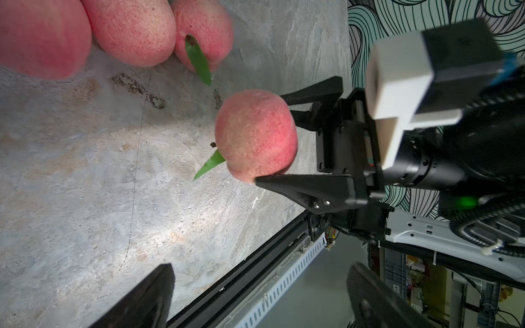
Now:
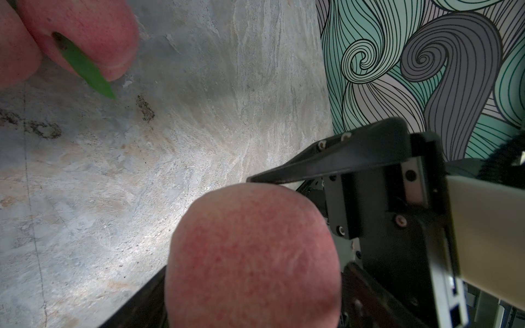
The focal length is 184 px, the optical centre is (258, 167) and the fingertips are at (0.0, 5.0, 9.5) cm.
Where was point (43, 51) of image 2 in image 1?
[175, 47]
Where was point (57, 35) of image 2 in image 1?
[189, 37]
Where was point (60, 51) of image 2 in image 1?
[187, 47]
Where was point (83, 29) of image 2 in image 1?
[209, 34]
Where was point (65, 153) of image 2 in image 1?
[164, 121]
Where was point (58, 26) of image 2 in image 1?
[194, 31]
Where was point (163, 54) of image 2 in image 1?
[236, 62]
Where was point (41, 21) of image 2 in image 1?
[184, 27]
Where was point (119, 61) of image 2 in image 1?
[218, 59]
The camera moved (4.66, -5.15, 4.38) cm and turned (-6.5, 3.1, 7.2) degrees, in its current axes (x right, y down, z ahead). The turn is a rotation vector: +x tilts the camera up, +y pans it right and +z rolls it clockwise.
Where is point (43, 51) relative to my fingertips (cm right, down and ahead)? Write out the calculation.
Match in image 1: (175, 47)
Lens distortion: small
Without the rotation = (175, 47) rotated by (6.5, -3.1, -7.2) degrees = (137, 24)
Disparity in x = 137 − 43 = 94 px
Pixels from centre = 137 − 258 = -121 px
Depth = (focal length × move right − pixels from centre × move ahead) / disparity = (184 × 4.66 − (-121) × 4.38) / 94 = (857.44 − (-529.98)) / 94 = 1387.42 / 94 = 14.8 cm
Right of the camera ≈ -17.3 cm
Down from the camera ≈ -8.8 cm
Offset = (right, down, depth) − fingertips = (-17.3, -8.8, 14.8) − (0.0, 5.0, 9.5) = (-17.3, -13.8, 5.3) cm
Would closing now pinch that exact spot? no
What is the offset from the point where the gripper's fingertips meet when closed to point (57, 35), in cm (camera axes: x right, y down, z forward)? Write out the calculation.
Match in image 1: (189, 37)
Lens distortion: small
Without the rotation = (189, 37) rotated by (6.5, -3.1, -7.2) degrees = (151, 11)
Disparity in x = 151 − 57 = 94 px
Pixels from centre = 151 − 258 = -107 px
Depth = (focal length × move right − pixels from centre × move ahead) / disparity = (184 × 4.66 − (-107) × 4.38) / 94 = (857.44 − (-468.66)) / 94 = 1326.1 / 94 = 14.1 cm
Right of the camera ≈ -15.4 cm
Down from the camera ≈ -9.5 cm
Offset = (right, down, depth) − fingertips = (-15.4, -9.5, 14.1) − (0.0, 5.0, 9.5) = (-15.4, -14.5, 4.6) cm
Would closing now pinch that exact spot? no
